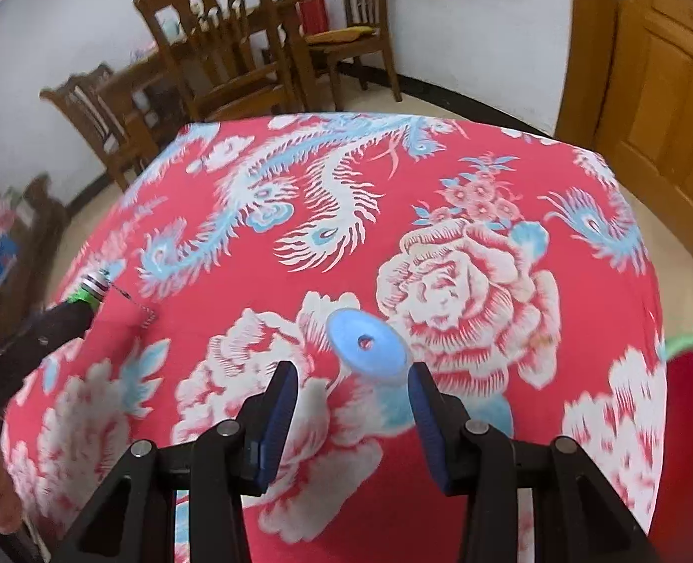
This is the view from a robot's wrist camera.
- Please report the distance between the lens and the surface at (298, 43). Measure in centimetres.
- Approx. 93.4 centimetres
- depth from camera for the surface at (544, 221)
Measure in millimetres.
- Approx. 182 millimetres
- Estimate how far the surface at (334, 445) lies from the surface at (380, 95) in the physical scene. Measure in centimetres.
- Approx. 194.1 centimetres
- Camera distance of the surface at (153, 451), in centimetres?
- Approx. 6.1 centimetres
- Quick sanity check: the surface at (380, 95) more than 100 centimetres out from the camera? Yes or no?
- Yes
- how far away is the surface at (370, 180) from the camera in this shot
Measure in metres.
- Approx. 0.234 metres
